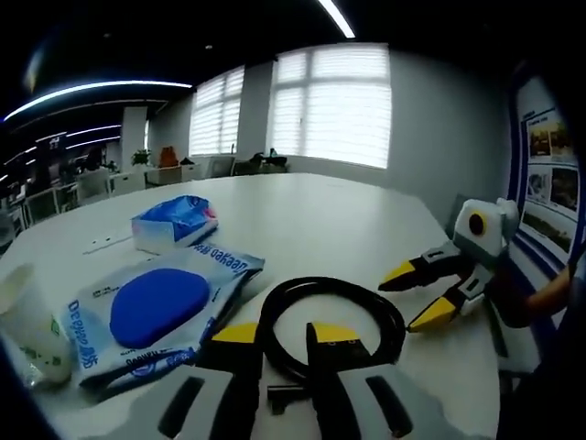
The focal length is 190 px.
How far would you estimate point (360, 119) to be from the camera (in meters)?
1.969

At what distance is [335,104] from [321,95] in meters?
0.257

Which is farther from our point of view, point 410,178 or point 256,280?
point 410,178

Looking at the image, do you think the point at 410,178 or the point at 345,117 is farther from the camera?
the point at 345,117

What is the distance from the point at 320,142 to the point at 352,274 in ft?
8.163

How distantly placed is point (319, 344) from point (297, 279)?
123 millimetres

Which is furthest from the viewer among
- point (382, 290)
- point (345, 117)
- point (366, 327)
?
point (345, 117)

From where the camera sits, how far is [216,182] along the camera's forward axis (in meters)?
0.920

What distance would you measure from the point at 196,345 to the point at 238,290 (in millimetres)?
70

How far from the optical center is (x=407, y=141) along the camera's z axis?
1.685 meters

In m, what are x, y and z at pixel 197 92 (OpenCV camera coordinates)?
(-2.452, -3.665, 3.672)

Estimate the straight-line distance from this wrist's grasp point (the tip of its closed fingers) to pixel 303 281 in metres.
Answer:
0.082

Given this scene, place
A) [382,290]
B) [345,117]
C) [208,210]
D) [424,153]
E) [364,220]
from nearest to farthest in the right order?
[382,290] < [208,210] < [364,220] < [424,153] < [345,117]

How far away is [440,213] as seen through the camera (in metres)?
1.635

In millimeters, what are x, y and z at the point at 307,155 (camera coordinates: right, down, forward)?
(236, -1059, 2555)

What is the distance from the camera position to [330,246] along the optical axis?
331 mm

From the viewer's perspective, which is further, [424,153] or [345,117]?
[345,117]

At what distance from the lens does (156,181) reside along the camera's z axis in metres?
2.908

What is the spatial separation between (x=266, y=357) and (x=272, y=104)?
333.9 cm

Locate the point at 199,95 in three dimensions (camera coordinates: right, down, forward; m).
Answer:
(-2.359, -3.502, 3.677)

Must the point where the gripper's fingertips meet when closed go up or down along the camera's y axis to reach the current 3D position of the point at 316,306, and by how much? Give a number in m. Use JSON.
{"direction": "down", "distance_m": 0.027}

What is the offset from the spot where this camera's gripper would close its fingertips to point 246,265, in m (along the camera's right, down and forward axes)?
(-0.044, -0.014, 0.075)

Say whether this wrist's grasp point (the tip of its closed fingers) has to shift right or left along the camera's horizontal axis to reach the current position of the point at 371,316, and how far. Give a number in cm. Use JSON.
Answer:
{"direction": "right", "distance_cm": 8.7}

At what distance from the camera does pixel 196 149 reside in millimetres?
4094

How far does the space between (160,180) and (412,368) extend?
387.1cm

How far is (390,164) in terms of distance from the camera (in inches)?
74.61

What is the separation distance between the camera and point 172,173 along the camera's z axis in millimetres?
2956
